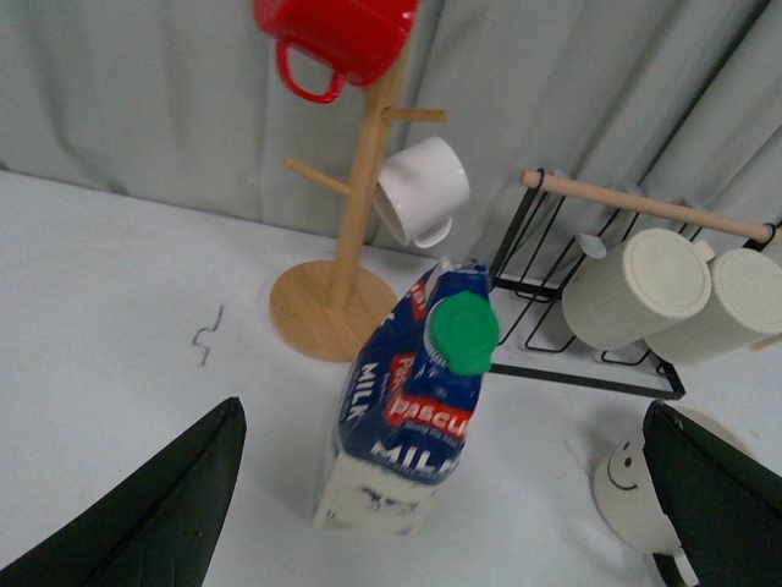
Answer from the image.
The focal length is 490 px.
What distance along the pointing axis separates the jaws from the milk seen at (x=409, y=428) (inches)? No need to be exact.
3
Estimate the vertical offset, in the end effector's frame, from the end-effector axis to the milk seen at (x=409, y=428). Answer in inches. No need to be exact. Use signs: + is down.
4
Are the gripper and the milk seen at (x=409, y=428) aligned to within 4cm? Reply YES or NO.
NO
